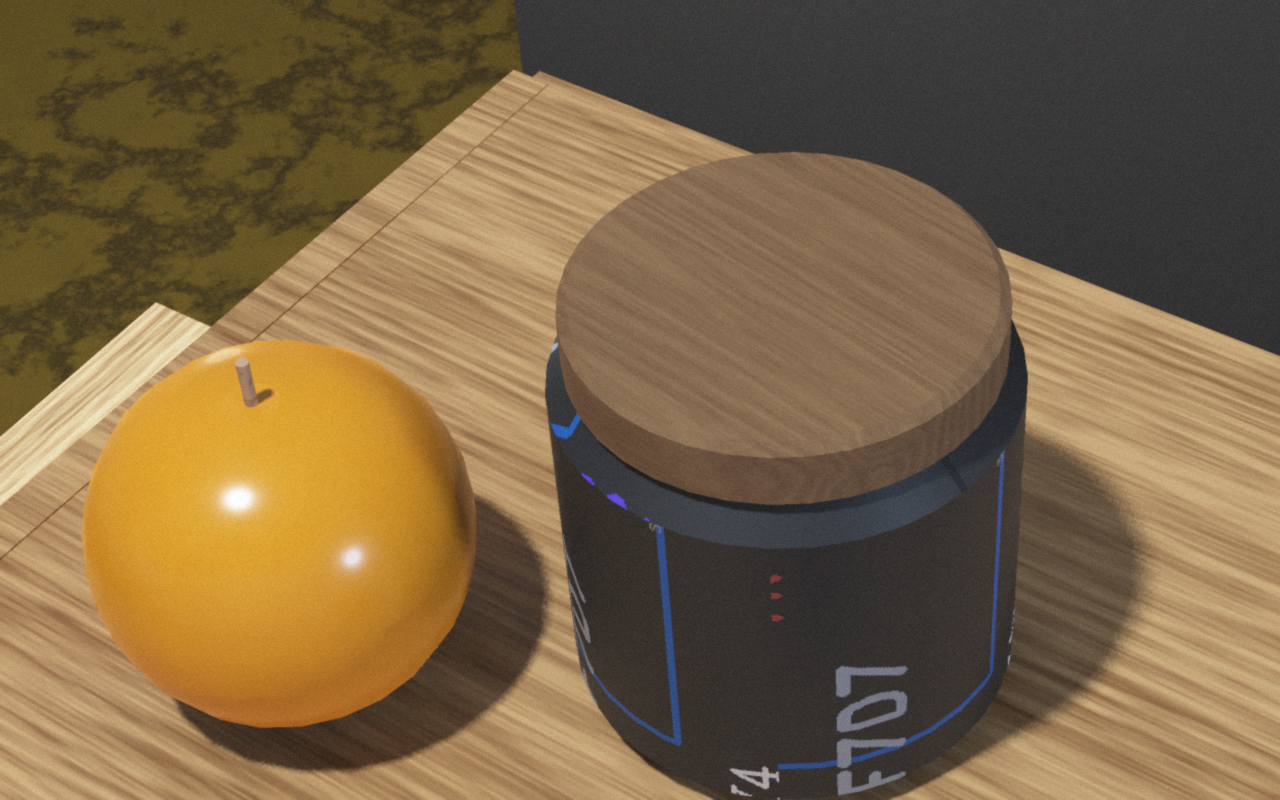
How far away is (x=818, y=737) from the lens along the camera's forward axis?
1.486ft

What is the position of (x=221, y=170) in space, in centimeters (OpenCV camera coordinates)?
(-42.0, -23.0, 252.0)

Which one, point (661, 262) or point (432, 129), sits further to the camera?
point (432, 129)

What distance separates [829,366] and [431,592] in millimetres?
93

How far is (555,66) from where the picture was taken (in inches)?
62.84

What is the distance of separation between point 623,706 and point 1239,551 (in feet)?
0.439

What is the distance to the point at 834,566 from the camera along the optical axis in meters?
0.422

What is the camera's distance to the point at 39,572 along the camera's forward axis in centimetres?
52.8

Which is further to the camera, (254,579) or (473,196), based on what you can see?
(473,196)

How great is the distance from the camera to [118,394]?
1.313m

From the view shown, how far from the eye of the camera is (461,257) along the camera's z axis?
1.945 feet

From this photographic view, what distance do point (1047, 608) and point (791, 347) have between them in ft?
0.358

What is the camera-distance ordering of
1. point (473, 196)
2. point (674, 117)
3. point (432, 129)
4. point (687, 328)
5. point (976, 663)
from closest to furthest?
point (687, 328), point (976, 663), point (473, 196), point (674, 117), point (432, 129)

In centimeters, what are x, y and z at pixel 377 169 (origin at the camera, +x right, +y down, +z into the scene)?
(-26.2, -23.0, 250.6)

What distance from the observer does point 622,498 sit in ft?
1.403

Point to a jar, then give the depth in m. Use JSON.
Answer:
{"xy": [789, 471], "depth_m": 0.410}

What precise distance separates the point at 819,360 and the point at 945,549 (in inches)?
1.59

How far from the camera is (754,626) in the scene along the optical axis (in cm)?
43.3
